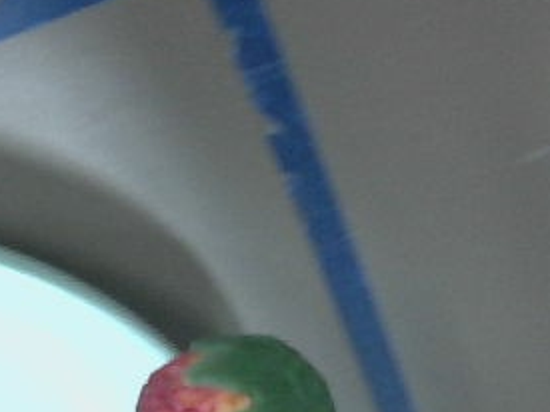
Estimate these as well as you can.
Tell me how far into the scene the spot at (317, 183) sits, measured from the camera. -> Around 215 millimetres.
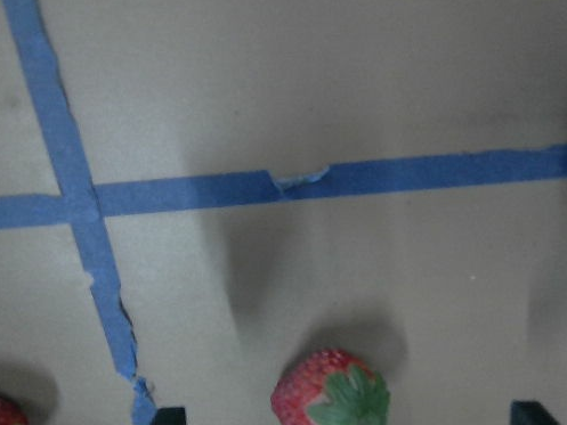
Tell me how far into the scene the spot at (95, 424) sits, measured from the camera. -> Around 185 millimetres.
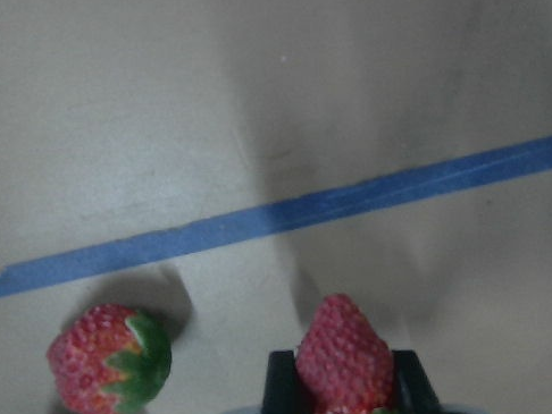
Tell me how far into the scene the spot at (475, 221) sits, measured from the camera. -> Around 150 millimetres.
